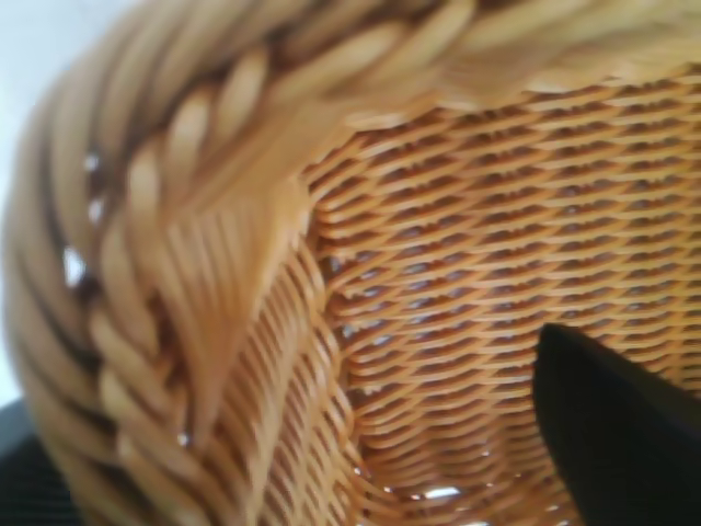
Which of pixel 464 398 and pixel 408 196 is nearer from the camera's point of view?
pixel 408 196

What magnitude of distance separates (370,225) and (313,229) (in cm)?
1.5

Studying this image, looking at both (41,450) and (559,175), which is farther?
(559,175)

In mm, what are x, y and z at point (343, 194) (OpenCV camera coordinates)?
(-4, -14, 147)

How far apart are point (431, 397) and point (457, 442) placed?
20 millimetres

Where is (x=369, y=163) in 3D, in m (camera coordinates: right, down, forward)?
(0.003, -0.022, 0.147)

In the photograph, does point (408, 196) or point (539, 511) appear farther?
point (539, 511)

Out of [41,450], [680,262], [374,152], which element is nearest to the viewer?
[41,450]

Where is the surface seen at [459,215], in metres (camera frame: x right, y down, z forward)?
(0.028, -0.009, 0.155)

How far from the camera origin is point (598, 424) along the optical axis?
0.100m

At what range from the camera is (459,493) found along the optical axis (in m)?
0.188

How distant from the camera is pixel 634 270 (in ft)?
0.555

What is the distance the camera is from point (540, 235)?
0.518ft

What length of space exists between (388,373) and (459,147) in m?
0.068

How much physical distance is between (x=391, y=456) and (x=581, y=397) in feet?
0.281

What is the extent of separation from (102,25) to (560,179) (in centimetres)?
12.1

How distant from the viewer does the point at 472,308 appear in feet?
0.540

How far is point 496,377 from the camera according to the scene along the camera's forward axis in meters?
0.173

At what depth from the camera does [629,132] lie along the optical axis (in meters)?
0.152

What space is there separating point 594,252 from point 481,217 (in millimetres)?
36

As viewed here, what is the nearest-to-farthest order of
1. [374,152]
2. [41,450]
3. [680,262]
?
[41,450] < [374,152] < [680,262]

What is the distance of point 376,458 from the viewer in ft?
0.574

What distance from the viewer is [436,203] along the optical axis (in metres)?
0.153
